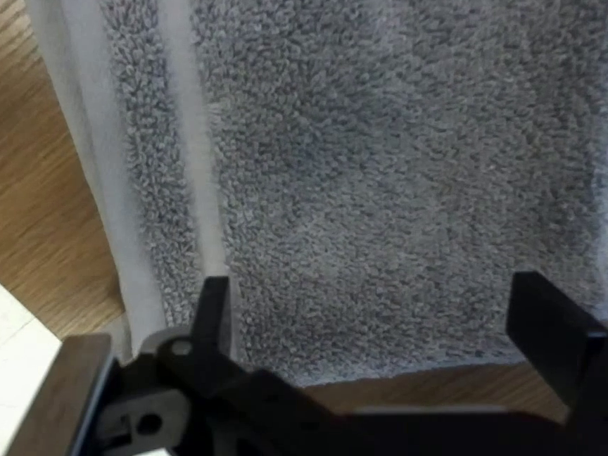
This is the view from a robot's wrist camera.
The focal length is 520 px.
The distance from the camera to the surface at (288, 426) is 83 mm.
The depth at the folded gray towel at (383, 159) is 172 mm.
Measured point to point, the surface at (288, 426) and the folded gray towel at (383, 159) are 108 mm apart.
Seen from the camera, the surface at (69, 141) lies at a depth of 174 mm.
By my estimate, the surface at (385, 267) is 179 mm from the camera.
The front-to-back separation from the surface at (244, 433) back to the surface at (465, 79) is 77 mm.
From where the picture was taken, the surface at (402, 290) is about 181 mm away.
